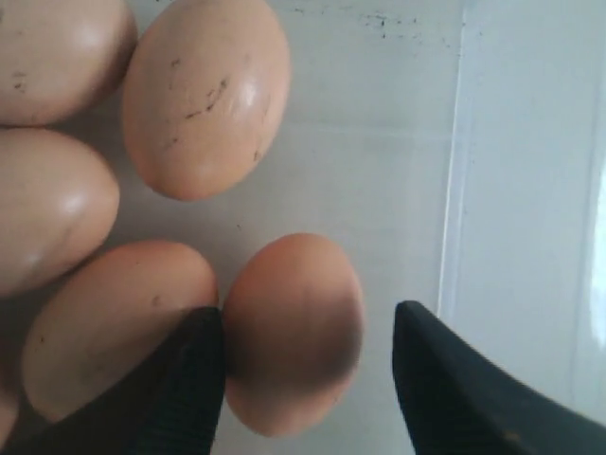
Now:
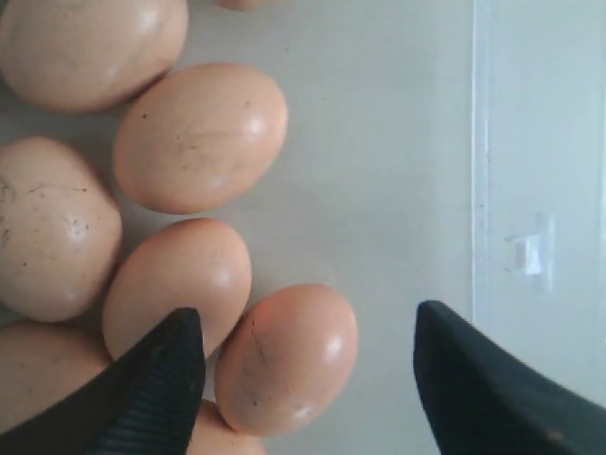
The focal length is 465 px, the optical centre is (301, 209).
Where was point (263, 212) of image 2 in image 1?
hidden
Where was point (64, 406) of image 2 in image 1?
on the gripper
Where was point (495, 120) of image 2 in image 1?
[463, 313]
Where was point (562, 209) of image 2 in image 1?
hidden
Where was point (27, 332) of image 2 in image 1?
out of view
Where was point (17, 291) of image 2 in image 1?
out of view
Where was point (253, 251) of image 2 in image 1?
hidden
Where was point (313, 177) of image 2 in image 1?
hidden
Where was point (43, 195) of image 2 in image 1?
out of view
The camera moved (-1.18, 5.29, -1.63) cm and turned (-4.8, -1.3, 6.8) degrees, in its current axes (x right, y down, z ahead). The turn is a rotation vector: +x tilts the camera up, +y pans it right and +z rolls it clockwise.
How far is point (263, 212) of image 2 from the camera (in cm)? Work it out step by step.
In image 1: hidden, so can't triangulate
Depth by eye ≈ 18.6 cm
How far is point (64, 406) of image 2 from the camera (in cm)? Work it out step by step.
In image 1: it moves with the camera, so can't triangulate
Depth by eye ≈ 7.5 cm
